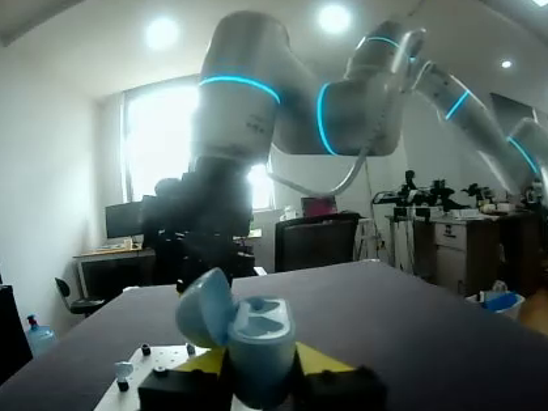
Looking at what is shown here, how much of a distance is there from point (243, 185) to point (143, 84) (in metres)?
3.07

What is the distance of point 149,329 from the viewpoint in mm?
377

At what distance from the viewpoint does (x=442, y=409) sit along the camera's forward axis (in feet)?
0.46

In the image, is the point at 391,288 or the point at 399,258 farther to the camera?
the point at 399,258

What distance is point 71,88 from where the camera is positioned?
2.05 m

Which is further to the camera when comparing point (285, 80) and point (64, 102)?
point (64, 102)

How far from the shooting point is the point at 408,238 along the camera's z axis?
203.8 centimetres

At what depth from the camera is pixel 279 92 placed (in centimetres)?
29.4

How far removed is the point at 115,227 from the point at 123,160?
791 millimetres

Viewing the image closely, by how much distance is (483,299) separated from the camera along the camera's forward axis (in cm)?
110.8

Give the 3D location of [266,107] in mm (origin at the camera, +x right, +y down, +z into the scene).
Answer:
(-7, -104, 280)

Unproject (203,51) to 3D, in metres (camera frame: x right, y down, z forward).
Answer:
(-0.660, -1.533, 2.345)

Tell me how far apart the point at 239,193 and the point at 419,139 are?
9.545 feet

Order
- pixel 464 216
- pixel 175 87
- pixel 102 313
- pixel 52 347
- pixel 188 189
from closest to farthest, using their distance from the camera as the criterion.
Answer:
pixel 188 189
pixel 52 347
pixel 102 313
pixel 464 216
pixel 175 87

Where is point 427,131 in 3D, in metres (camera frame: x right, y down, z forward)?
(1.648, -0.846, 2.588)

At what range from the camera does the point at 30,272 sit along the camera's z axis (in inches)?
54.45

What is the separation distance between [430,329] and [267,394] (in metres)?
0.29

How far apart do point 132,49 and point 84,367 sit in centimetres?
261.2

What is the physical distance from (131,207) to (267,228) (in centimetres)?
134.0

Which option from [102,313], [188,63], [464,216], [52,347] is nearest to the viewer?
[52,347]

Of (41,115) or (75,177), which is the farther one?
(75,177)

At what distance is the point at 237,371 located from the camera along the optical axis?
3.54 inches

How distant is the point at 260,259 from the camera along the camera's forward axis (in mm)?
2473
